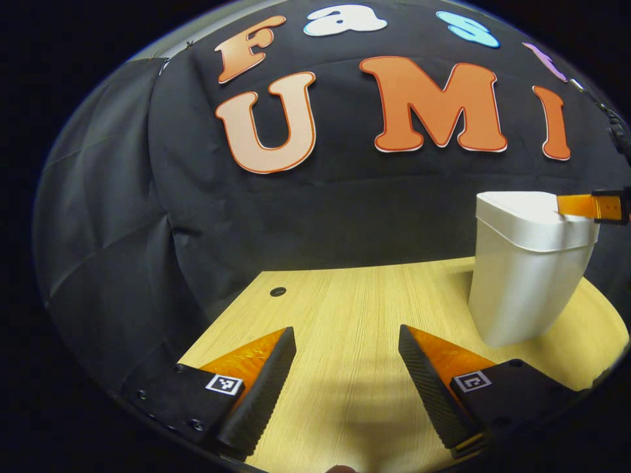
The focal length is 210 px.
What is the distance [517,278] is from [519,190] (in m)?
0.399

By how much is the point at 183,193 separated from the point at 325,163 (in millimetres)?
412

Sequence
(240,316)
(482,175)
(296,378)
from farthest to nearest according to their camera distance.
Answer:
1. (240,316)
2. (482,175)
3. (296,378)

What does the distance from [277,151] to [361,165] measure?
20.7 centimetres

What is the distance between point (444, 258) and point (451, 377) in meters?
0.604

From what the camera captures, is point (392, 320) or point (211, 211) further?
point (211, 211)

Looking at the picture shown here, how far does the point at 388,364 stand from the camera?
29.1 centimetres

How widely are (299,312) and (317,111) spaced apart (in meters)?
0.556

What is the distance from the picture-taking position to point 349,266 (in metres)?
0.644

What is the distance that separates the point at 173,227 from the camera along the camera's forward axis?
0.522 meters

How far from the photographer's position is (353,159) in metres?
0.460

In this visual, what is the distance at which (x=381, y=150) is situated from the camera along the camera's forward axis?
43.4 cm

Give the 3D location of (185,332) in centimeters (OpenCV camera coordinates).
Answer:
(-44.5, 34.9, 53.1)

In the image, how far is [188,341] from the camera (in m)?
0.531

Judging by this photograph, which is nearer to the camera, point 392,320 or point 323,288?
point 392,320

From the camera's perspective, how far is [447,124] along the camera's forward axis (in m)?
0.359

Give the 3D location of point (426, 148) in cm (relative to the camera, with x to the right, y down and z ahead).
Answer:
(25.4, -24.1, 40.9)

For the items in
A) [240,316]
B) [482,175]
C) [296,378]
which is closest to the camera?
[296,378]

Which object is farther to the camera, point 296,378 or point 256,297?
point 256,297

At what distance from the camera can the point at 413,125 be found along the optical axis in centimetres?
38.5

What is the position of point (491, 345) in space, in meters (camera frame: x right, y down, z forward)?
(0.319, 0.236, 0.236)

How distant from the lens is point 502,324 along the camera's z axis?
0.730ft

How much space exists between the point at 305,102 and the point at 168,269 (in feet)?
2.040
